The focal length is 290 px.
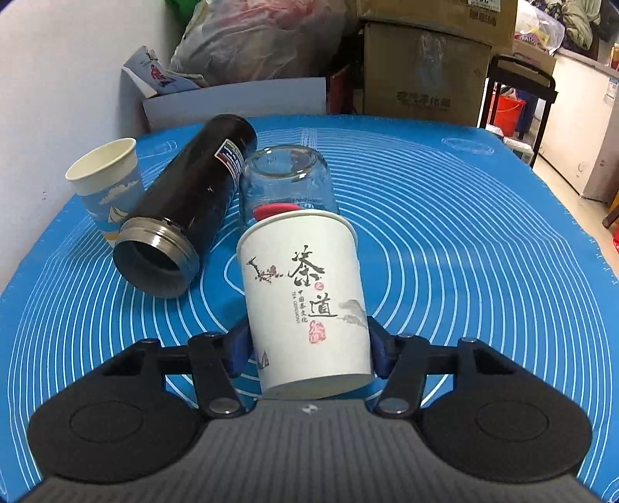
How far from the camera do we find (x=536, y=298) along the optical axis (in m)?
0.176

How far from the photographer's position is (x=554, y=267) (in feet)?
0.651

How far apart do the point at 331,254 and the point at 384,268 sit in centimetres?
9.3

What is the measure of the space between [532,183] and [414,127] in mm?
213

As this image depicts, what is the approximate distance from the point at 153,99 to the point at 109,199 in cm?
39.9

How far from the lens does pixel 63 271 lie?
212mm

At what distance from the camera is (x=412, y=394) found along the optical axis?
0.063 metres

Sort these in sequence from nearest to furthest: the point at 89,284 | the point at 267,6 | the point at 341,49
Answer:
the point at 89,284
the point at 267,6
the point at 341,49

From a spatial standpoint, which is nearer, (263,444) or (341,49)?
(263,444)

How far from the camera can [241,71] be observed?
441 mm

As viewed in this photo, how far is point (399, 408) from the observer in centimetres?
5.9

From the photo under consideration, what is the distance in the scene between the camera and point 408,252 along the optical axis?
218mm

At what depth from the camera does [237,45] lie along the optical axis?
0.423 metres

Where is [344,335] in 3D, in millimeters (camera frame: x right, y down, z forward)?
(13, 33, 110)

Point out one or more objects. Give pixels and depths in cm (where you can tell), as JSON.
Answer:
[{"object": "glass jar", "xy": [286, 182]}, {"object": "black steel flask", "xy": [186, 201], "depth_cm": 18.1}, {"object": "blue-patterned paper cup", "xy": [106, 182], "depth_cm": 18.3}]

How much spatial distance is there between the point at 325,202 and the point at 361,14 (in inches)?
13.97

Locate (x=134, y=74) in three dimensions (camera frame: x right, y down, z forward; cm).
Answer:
(-36.6, -36.7, 43.2)

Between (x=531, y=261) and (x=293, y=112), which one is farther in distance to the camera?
(x=293, y=112)
